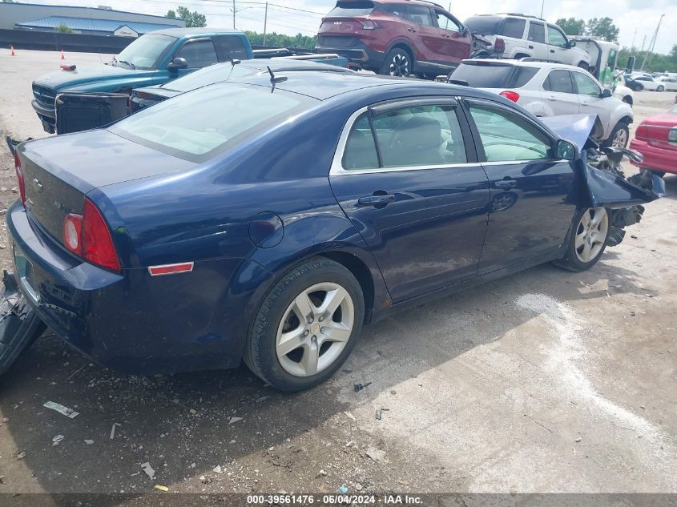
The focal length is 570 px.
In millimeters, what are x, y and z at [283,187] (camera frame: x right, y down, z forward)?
(-286, -344, 2961)

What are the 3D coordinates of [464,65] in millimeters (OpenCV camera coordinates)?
(2201, -3295, 10023)

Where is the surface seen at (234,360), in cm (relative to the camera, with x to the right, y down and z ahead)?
(-54, 56, 298)

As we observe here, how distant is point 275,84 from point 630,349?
10.2ft

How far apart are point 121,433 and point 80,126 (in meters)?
4.77

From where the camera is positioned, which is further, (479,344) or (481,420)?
(479,344)

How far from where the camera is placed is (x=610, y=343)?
4.19 metres

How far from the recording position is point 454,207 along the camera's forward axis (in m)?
3.75

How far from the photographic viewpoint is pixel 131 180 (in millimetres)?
2703

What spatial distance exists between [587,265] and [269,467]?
155 inches

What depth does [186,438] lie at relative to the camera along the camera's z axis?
2.87m

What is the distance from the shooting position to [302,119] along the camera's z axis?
3.17 m

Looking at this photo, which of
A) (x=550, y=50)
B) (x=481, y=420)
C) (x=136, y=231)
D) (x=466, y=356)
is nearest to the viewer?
(x=136, y=231)

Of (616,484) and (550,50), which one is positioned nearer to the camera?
(616,484)

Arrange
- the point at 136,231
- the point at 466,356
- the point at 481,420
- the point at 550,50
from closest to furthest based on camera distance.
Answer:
the point at 136,231, the point at 481,420, the point at 466,356, the point at 550,50

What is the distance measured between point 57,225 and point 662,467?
329cm

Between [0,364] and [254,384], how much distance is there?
1.36 metres

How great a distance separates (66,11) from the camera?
220 feet

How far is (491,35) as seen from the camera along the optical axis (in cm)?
1521

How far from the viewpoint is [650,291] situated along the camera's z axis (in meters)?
5.20

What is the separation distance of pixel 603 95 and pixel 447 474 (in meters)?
9.88

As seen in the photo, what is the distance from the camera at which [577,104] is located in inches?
405

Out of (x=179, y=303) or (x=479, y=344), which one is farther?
(x=479, y=344)
